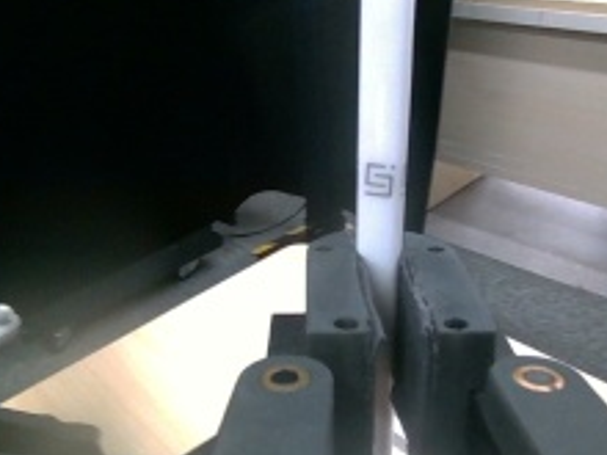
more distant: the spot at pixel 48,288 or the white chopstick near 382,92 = spot at pixel 48,288
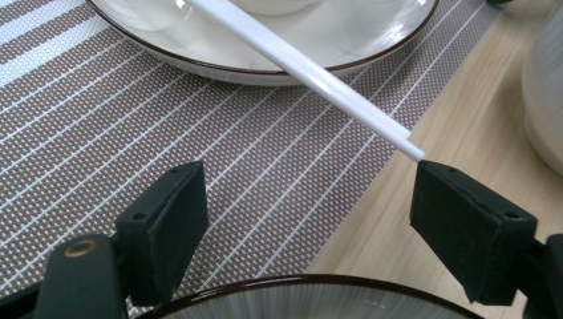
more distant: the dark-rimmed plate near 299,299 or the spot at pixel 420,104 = spot at pixel 420,104
